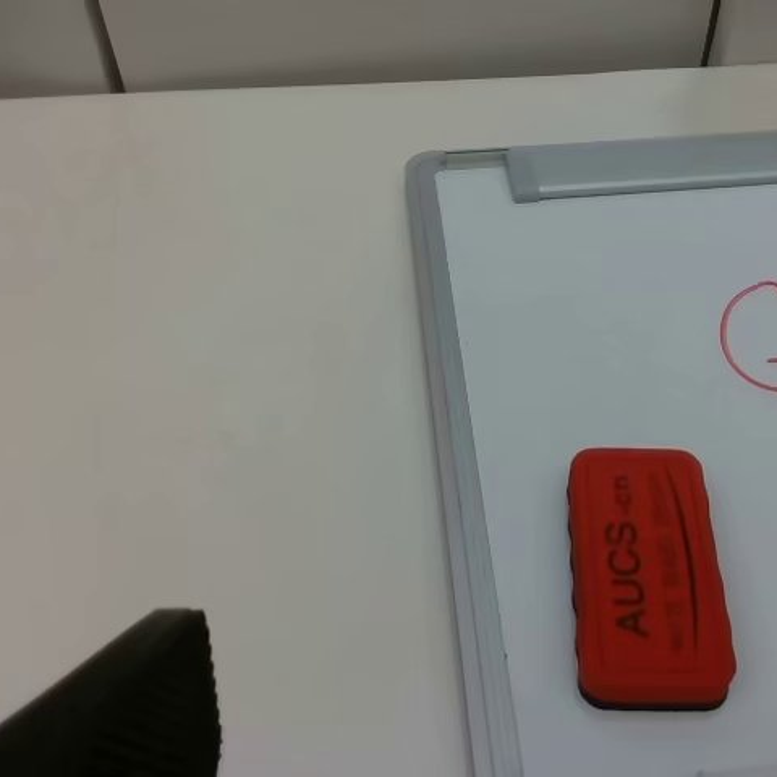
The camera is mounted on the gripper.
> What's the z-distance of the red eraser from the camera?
About 36.3 centimetres.
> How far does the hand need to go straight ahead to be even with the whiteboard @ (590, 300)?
The whiteboard: 39.2 centimetres.
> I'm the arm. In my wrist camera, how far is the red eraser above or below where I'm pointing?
It's 14.8 centimetres down.
